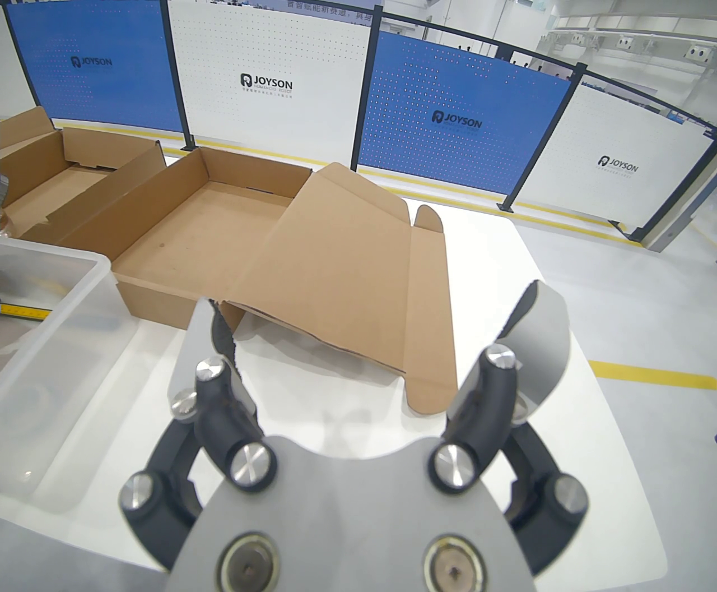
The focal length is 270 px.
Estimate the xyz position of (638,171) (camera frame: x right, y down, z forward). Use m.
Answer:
(2.379, -0.975, 2.112)

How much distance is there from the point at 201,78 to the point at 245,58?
41.6 cm

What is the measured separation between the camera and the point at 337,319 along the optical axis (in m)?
0.296

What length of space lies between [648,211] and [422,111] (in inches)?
92.15

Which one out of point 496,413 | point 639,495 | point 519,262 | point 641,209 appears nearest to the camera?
point 496,413

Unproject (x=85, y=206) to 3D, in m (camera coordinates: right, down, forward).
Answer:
(-0.380, -0.111, 0.345)

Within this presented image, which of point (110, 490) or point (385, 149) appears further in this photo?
point (385, 149)

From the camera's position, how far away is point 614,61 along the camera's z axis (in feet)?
7.423

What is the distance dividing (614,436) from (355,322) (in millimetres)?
331

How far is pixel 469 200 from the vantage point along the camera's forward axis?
243.1cm

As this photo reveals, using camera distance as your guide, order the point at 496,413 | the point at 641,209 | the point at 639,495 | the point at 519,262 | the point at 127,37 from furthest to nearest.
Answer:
the point at 641,209, the point at 127,37, the point at 519,262, the point at 639,495, the point at 496,413

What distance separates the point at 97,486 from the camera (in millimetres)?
193

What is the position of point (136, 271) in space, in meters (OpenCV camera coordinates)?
(-0.294, -0.019, 0.341)

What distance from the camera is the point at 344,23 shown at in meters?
1.717

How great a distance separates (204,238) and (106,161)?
11.82 inches

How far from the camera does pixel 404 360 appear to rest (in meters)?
0.313

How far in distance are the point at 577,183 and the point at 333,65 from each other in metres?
2.262

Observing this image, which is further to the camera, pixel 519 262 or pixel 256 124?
pixel 256 124

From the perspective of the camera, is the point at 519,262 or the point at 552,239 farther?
the point at 552,239

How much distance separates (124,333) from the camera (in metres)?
0.270

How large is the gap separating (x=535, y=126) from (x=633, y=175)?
3.350ft

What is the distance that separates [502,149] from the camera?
7.157 feet

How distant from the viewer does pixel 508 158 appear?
2.227 m
